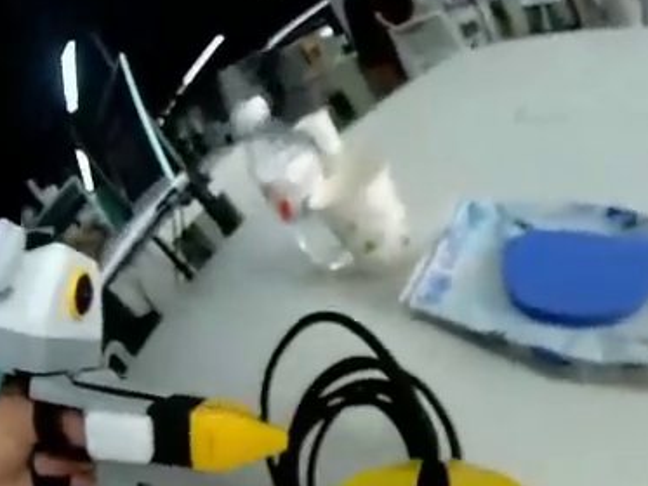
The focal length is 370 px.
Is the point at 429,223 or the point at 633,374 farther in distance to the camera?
the point at 429,223

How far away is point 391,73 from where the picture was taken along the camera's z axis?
306.8 cm

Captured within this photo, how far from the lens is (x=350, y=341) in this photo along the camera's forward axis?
0.885ft

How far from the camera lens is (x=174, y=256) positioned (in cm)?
163.7

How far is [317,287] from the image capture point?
14.04 inches

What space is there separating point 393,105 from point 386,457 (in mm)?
760

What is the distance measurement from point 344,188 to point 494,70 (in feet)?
1.823

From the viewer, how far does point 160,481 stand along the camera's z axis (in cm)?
28.4

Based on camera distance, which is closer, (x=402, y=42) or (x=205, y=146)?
(x=402, y=42)

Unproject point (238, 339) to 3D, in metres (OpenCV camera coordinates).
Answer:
(-0.094, 0.098, 0.378)

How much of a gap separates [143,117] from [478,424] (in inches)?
23.34

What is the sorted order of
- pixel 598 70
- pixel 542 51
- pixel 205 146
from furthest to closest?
pixel 205 146 → pixel 542 51 → pixel 598 70

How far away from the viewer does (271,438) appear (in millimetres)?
152

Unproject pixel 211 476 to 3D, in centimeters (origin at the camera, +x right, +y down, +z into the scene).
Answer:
(-10.6, 18.1, 25.0)

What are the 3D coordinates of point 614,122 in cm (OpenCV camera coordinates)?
(29.3, -14.7, 28.9)

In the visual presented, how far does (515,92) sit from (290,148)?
39.4 centimetres

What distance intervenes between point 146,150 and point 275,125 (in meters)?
0.356

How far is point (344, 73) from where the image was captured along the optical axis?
4.039 m

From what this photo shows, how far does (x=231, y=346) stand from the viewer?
0.375 m

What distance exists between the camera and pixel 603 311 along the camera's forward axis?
14.7 centimetres

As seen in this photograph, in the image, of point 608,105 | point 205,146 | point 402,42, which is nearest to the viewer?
point 608,105

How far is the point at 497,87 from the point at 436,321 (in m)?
0.498
